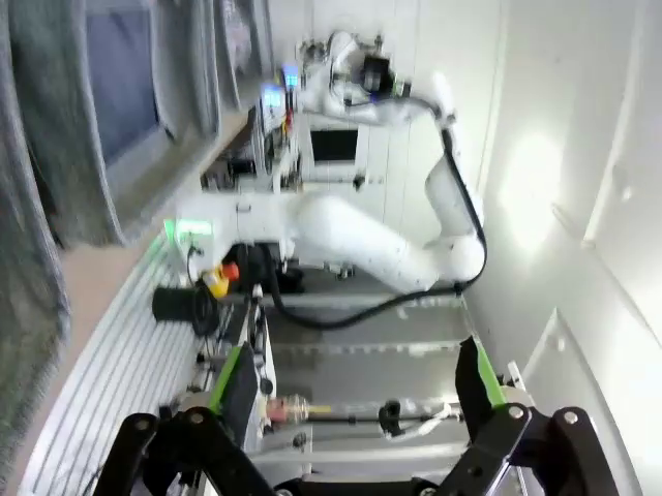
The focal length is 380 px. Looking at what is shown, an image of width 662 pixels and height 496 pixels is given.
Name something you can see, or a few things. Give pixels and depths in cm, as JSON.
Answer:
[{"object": "white wall", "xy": [533, 186], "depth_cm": 252.3}]

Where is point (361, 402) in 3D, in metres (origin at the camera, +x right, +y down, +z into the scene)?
(0.216, 1.224, 2.912)

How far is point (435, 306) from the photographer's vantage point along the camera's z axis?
3.728 m

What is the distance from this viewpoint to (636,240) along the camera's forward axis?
1456mm

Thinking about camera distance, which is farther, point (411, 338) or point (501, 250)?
point (411, 338)

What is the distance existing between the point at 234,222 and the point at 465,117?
312.5 centimetres

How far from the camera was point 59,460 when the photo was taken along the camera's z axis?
14.06 inches

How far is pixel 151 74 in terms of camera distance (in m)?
0.385

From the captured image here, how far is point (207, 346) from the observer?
1.004m

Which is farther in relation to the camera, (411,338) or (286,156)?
(411,338)

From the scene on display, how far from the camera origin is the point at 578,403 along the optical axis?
1.848m

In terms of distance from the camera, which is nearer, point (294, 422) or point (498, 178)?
point (294, 422)

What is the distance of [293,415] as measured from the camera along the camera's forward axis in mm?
1157

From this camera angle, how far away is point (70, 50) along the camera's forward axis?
0.518ft

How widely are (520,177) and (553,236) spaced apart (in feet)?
2.252

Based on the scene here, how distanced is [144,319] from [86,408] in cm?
24.4

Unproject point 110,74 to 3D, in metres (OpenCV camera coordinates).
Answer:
(-0.228, -0.181, 0.301)

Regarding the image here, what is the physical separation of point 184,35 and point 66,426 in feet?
1.816
